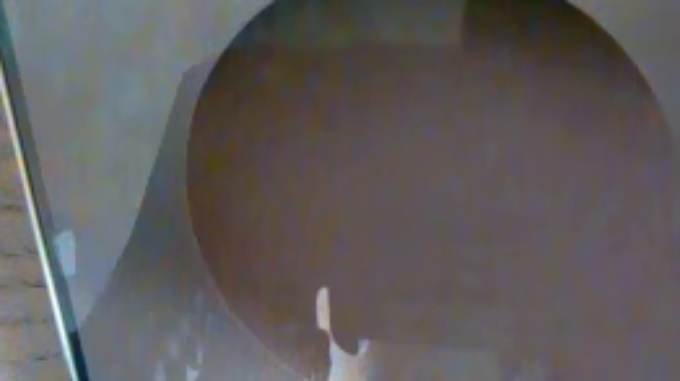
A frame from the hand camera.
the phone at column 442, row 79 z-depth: 80mm
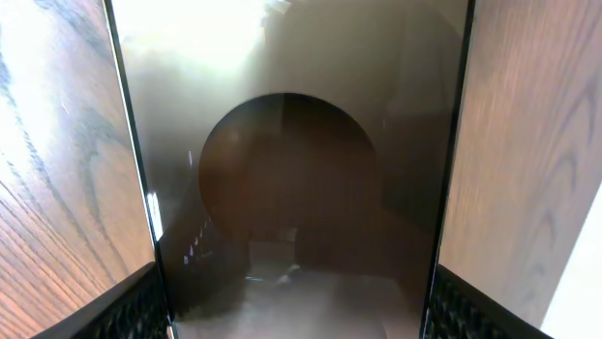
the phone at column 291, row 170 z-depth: 83mm
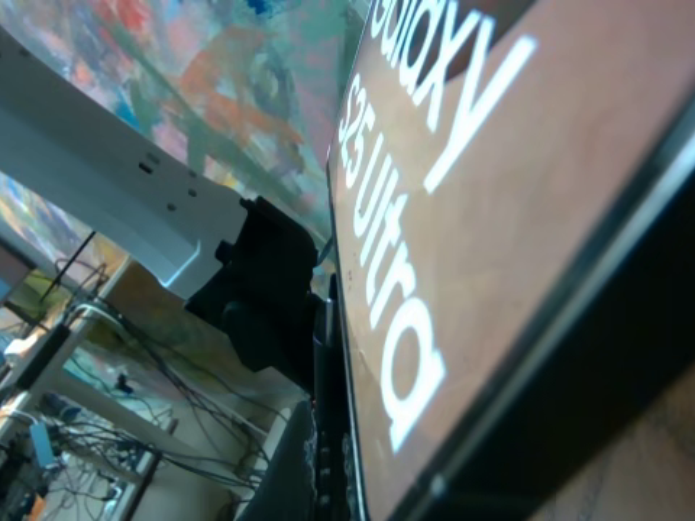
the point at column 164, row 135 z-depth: 1036mm
